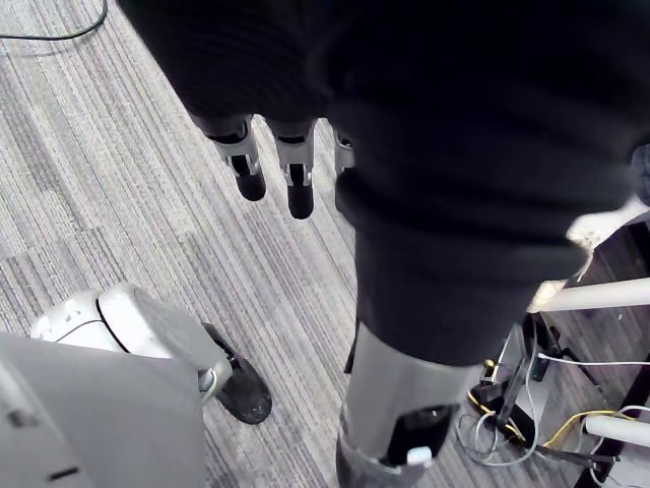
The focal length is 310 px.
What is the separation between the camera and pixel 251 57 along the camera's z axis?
0.060 metres

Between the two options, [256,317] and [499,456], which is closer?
[256,317]

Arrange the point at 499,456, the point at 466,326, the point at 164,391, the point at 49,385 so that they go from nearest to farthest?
the point at 466,326 < the point at 49,385 < the point at 164,391 < the point at 499,456

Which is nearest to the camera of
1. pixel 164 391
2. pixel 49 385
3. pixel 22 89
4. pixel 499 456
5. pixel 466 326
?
pixel 466 326

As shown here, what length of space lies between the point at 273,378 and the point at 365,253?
520 millimetres

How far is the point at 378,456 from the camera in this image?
0.075 meters

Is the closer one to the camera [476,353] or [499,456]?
[476,353]

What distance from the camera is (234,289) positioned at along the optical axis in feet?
1.721

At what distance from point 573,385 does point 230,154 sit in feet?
3.366

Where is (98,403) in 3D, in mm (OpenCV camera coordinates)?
(-82, 51, 105)

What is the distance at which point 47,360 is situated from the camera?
94 millimetres

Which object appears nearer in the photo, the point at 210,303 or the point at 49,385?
the point at 49,385

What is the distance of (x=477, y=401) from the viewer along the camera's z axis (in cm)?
65.0

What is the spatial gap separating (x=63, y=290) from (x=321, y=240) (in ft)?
1.349

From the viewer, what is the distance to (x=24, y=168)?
1.476 ft

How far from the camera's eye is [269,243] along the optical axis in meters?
0.567

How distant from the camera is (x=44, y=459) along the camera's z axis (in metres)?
0.075

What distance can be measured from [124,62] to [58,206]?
0.284m

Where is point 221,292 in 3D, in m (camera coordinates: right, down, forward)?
(-0.190, 0.063, 0.515)

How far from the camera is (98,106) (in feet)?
1.660

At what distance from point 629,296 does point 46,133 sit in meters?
1.108

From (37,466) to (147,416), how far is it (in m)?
0.059

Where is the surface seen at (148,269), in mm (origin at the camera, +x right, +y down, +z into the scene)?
(-293, 24, 482)
